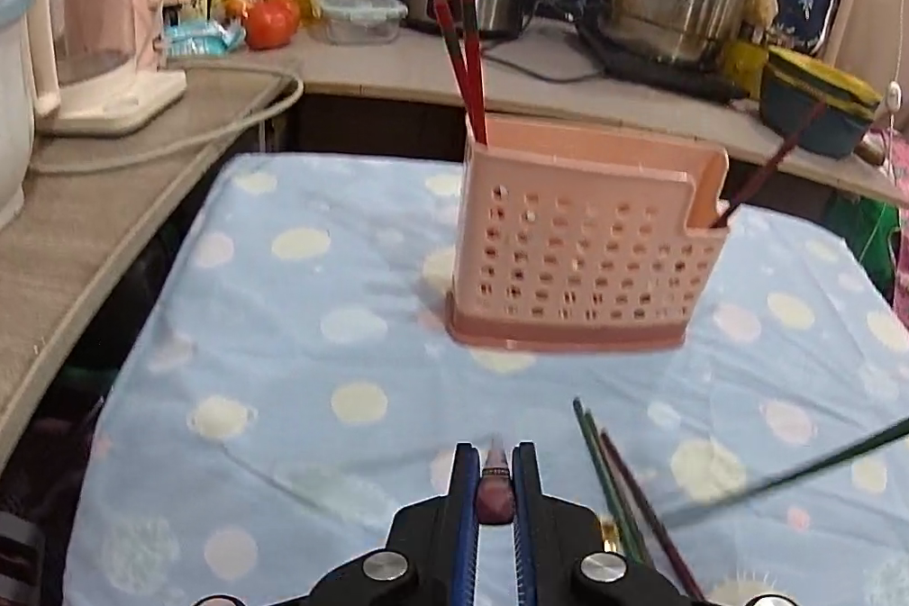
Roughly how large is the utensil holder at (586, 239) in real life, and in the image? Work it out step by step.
Real size ≈ 15.8 cm
Edge pixels: (578, 350), (601, 129)
Size in pixels = √((601 - 578)² + (350 - 129)²) = 222 px
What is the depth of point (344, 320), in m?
0.390
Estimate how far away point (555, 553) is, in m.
0.080
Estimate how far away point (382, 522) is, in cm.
27.7
